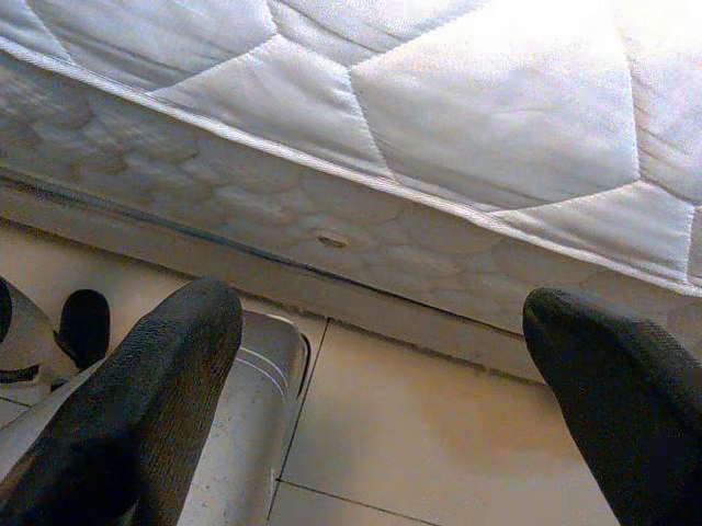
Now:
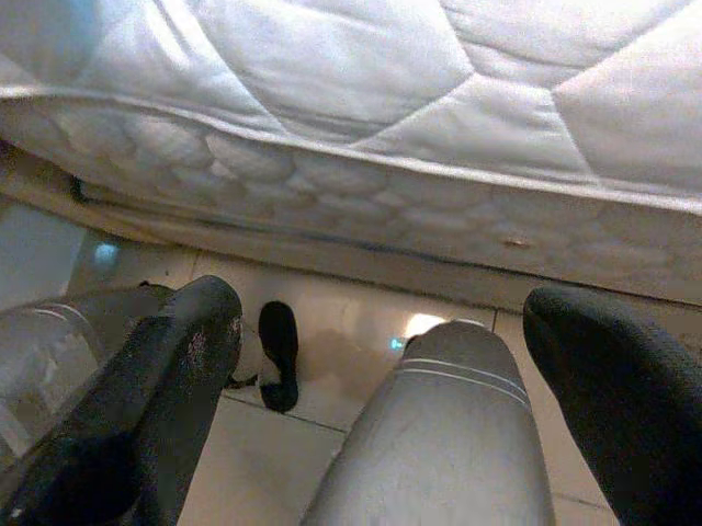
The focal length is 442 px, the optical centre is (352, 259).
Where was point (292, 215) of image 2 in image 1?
[99, 180]
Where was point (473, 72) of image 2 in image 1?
[275, 32]
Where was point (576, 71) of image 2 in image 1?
[370, 54]
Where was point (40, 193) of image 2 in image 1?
out of view
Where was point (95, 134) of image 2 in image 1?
out of view
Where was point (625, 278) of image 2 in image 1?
[430, 292]
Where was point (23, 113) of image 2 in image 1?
out of view
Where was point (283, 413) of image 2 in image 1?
hidden
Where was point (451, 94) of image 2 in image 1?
[254, 52]
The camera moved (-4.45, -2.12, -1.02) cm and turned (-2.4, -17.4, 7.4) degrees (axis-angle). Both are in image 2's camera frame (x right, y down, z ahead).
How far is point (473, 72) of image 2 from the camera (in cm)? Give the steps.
Match in image 1: (275, 32)
Lens distortion: small
Without the rotation = (275, 32) rotated by (2.4, 17.4, -7.4) degrees = (380, 15)
Parallax in x = 380 − 473 = -93 px
Pixels from centre = 380 − 352 = 28 px
Depth = (focal length × move right − pixels from centre × move ahead) / parallax = (442 × (-4.45) − 28 × (-1.02)) / (-93) = (-1966.9 − (-28.56)) / (-93) = -1938.34 / (-93) = 20.8 cm
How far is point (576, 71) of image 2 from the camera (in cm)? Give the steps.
Match in image 1: (370, 54)
Lens distortion: small
Without the rotation = (370, 54) rotated by (2.4, 17.4, -7.4) degrees = (481, 10)
Parallax in x = 481 − 576 = -95 px
Pixels from centre = 481 − 352 = 129 px
Depth = (focal length × move right − pixels from centre × move ahead) / parallax = (442 × (-4.45) − 129 × (-1.02)) / (-95) = (-1966.9 − (-131.58)) / (-95) = -1835.32 / (-95) = 19.3 cm
